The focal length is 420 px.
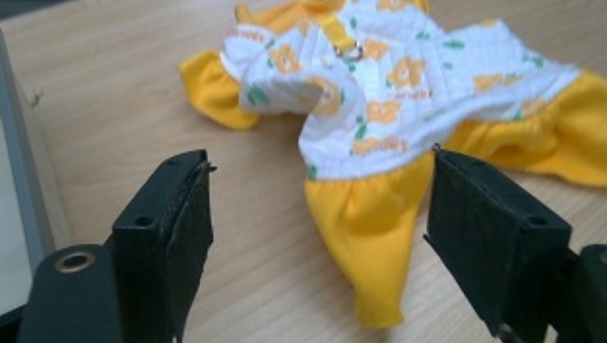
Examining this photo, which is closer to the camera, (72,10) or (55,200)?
(55,200)

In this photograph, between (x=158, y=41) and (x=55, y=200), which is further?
(x=158, y=41)

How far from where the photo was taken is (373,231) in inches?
8.06

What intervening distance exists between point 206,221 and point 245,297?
131mm

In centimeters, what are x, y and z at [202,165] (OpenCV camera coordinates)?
(-2.3, -0.1, 9.3)

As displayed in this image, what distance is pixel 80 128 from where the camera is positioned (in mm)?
287

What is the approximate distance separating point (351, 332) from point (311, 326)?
1.9 cm

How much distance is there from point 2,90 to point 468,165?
18.9cm

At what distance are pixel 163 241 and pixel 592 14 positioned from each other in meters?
0.45

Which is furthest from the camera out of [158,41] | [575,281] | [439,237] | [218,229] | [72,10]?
[72,10]

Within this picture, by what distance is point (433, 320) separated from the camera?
20.9 cm

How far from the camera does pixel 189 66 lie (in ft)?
0.93

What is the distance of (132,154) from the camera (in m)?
0.27

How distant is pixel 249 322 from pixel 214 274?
0.03 m

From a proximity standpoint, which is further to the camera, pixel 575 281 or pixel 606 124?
pixel 606 124

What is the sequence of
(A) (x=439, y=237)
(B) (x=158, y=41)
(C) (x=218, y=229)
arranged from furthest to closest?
(B) (x=158, y=41), (C) (x=218, y=229), (A) (x=439, y=237)

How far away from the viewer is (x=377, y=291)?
188 millimetres

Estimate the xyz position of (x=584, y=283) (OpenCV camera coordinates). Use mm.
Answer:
(41, 16, 64)

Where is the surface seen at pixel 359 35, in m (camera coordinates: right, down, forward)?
(0.039, -0.095, 0.294)

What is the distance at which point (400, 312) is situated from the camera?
19.4 cm

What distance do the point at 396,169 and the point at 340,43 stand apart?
11.7cm

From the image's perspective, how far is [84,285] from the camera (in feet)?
0.19

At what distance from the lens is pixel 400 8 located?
314 millimetres
